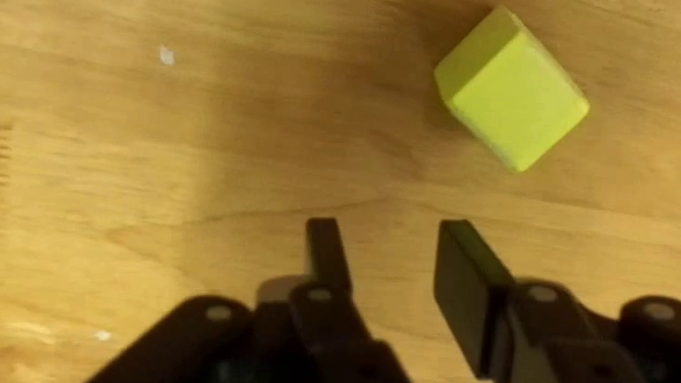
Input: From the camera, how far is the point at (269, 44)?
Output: 21.4 cm
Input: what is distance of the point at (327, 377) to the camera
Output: 9.4 cm
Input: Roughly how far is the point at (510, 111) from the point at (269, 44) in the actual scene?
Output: 7.6 cm
